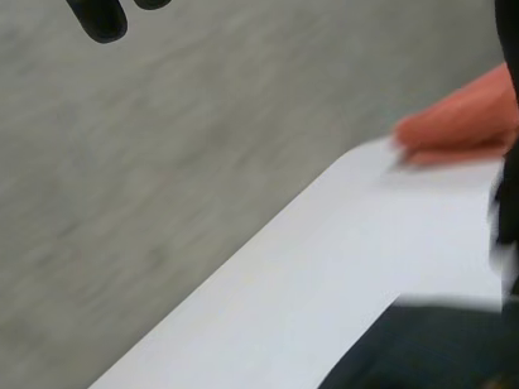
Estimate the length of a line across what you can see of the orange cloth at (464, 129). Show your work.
Physical size: about 9.1 cm
Edges: (447, 97), (480, 158)
Size in pixels = sqrt((480 - 447)^2 + (158 - 97)^2) = 69 px
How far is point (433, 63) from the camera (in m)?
1.244
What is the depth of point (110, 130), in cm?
65.3
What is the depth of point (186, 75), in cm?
74.6
